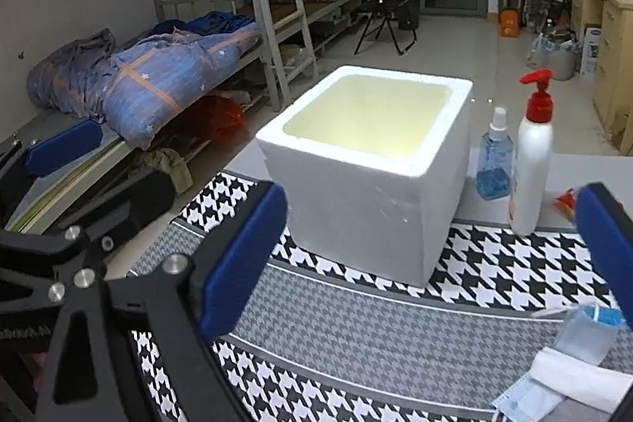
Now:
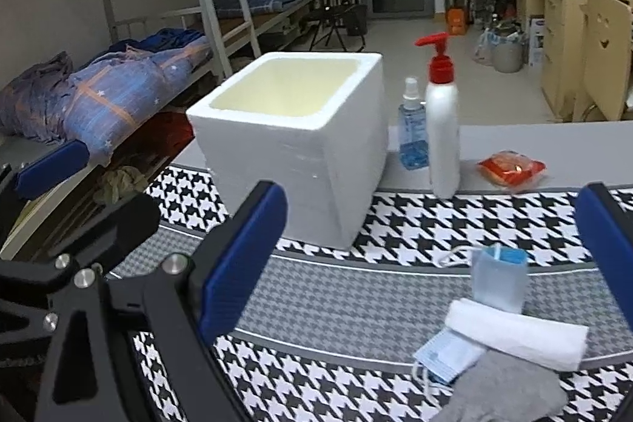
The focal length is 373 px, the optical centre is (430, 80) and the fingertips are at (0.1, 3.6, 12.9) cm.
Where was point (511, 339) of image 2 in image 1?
[590, 390]
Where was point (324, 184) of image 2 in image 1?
[415, 229]
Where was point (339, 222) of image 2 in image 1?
[423, 263]
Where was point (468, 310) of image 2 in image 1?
[551, 361]
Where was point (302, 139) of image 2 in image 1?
[397, 184]
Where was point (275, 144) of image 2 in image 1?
[366, 186]
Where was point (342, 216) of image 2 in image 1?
[427, 257]
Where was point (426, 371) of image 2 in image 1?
[505, 420]
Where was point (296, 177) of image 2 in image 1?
[382, 218]
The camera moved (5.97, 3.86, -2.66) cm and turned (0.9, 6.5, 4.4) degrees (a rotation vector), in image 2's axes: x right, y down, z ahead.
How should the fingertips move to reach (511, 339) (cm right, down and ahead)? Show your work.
Same point in image 1: (590, 390)
Lens distortion: too large to triangulate
Estimated depth ~ 22.6 cm
Right of the camera ~ 6.1 cm
Down from the camera ~ 19.5 cm
From the fingertips = (right, down, depth) - fingertips = (6.1, 19.5, 22.6) - (0.1, 3.6, 12.9) = (6.0, 15.9, 9.7) cm
If I closed now, would that point be between the fingertips? no
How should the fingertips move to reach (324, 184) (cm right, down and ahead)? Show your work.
Same point in image 1: (415, 229)
Lens distortion: too large to triangulate
Estimated depth ~ 32.3 cm
Right of the camera ~ -9.7 cm
Down from the camera ~ 9.5 cm
From the fingertips = (right, down, depth) - fingertips = (-9.7, 9.5, 32.3) - (0.1, 3.6, 12.9) = (-9.8, 5.9, 19.4) cm
If I closed now, would that point be between the fingertips? no
